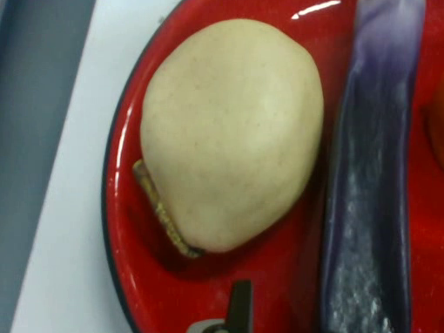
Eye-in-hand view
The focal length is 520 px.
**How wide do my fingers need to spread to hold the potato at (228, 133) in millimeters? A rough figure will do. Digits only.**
73

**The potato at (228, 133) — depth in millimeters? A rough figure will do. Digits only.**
194

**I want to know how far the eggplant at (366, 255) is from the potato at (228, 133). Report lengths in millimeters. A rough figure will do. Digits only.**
69

